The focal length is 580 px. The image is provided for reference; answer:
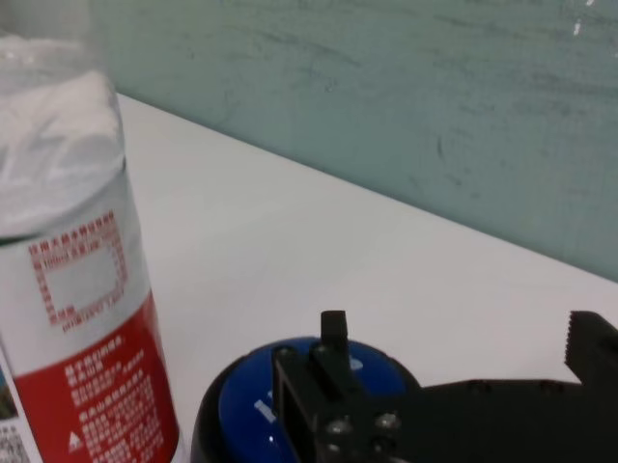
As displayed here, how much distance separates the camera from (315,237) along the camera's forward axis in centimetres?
38.9

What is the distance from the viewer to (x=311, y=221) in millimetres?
411

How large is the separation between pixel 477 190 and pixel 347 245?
93 mm

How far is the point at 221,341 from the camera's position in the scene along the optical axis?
0.292 m

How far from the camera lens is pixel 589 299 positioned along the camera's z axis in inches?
12.38

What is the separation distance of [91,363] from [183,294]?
19.4cm

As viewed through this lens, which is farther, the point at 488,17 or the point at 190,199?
the point at 190,199

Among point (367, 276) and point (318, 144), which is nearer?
point (367, 276)

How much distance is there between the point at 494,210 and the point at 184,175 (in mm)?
259

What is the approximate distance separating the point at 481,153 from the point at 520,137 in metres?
0.031

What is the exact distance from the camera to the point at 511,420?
0.336ft

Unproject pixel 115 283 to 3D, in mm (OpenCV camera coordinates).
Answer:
(-48, 10, 140)

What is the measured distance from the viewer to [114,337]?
14.3 centimetres

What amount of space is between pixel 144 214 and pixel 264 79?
7.01 inches

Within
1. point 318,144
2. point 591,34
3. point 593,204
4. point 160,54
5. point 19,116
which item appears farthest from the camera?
point 160,54

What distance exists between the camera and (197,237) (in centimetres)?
39.3

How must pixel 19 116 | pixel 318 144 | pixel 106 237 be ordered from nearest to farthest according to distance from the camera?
1. pixel 19 116
2. pixel 106 237
3. pixel 318 144

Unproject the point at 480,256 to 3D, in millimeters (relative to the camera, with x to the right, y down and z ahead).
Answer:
(100, 10, 360)

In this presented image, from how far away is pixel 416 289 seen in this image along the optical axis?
329mm

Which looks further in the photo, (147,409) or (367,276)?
(367,276)

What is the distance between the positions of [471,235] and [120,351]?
28.2cm

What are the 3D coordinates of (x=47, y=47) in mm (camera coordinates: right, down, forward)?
(-53, -38, 116)

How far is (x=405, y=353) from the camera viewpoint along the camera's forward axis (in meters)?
0.280
